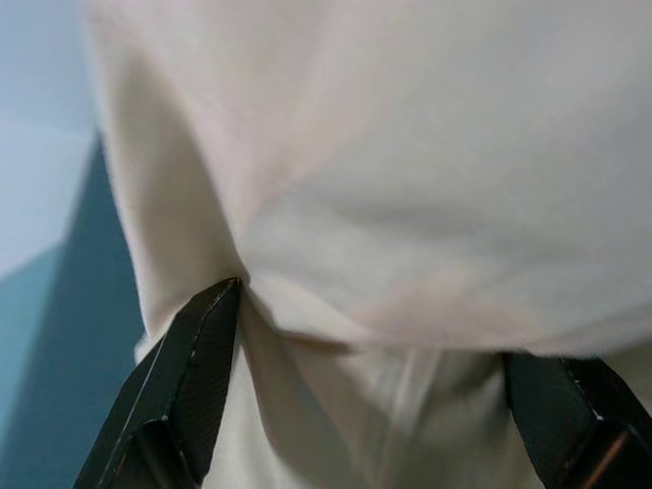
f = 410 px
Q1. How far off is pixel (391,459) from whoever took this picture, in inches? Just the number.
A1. 3.7

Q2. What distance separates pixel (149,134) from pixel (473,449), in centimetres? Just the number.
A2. 10.0

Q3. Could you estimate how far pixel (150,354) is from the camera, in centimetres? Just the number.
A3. 7.7

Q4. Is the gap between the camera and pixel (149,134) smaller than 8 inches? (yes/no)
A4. Yes.

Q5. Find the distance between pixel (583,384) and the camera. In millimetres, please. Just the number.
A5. 73

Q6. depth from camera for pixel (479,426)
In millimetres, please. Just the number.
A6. 93

